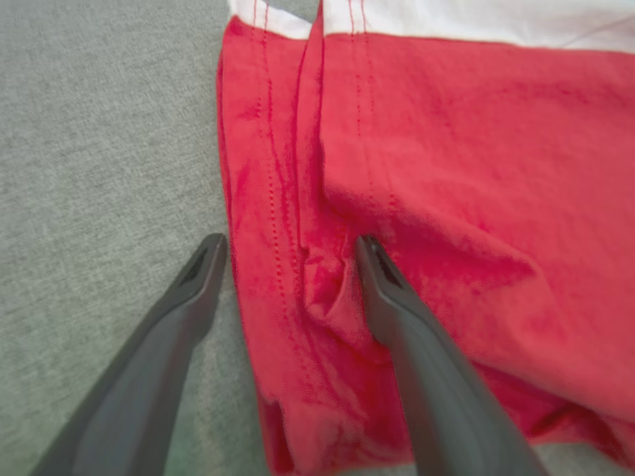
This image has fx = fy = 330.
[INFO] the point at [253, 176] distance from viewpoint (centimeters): 10.5
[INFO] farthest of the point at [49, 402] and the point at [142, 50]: point at [142, 50]
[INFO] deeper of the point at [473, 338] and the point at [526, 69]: point at [526, 69]
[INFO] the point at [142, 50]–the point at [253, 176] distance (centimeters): 6.9
